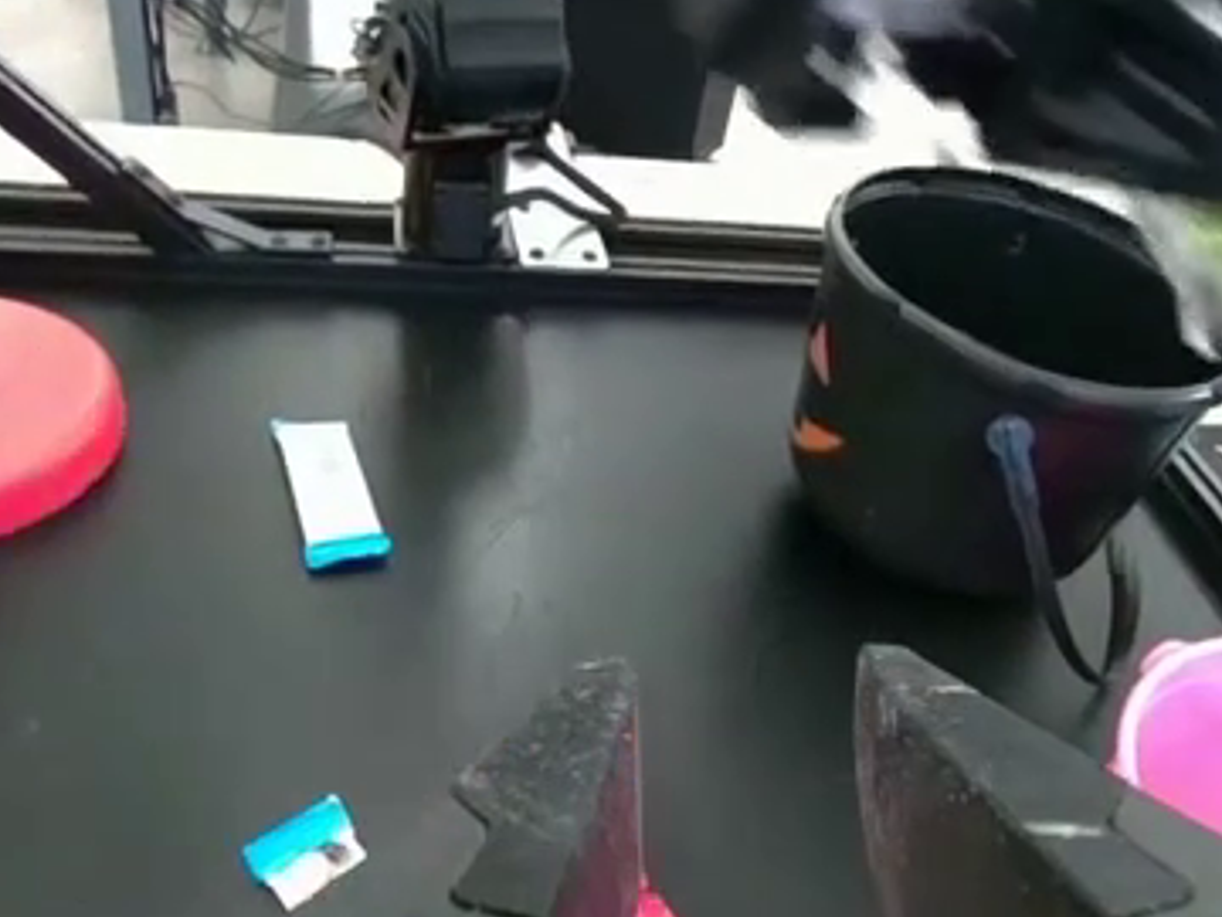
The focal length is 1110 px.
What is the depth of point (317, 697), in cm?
39.9
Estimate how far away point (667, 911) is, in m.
0.35
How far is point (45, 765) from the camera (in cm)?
36.2
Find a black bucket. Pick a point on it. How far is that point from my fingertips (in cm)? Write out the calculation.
Where the fingertips would meet: at (742, 716), depth ≈ 10.9 cm
Black bucket: at (1003, 399), depth ≈ 39.3 cm
Forward = object depth - fingertip depth = 39.3 - 10.9 = 28.4 cm
Right of the fingertips ≈ 12.0 cm
Down from the fingertips ≈ -6.4 cm
Straight-line distance = √(forward² + right² + down²) = √(28.4² + 12.0² + (-6.4)²) = 31.5 cm
